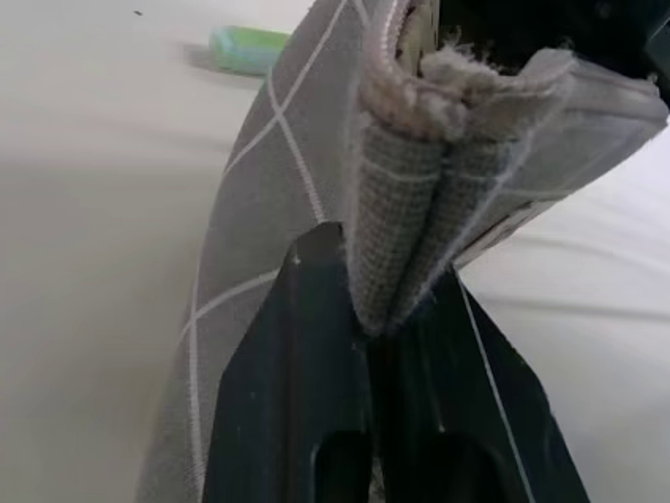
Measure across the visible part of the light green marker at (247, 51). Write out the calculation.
Real span ≈ 2.4 cm
Opposite edges: (244, 75), (251, 26)
Span in pixels = √((251 - 244)² + (75 - 26)²) = 49 px
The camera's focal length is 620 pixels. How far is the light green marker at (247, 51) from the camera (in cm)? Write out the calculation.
Depth = focal length × real span / span in pixels = 620 × 2.4 / 49 = 30.4 cm
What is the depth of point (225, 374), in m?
0.062
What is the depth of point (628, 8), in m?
0.143
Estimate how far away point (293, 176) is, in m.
0.118
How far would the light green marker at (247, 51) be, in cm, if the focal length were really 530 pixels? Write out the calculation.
Depth = focal length × real span / span in pixels = 530 × 2.4 / 49 = 26.0 cm
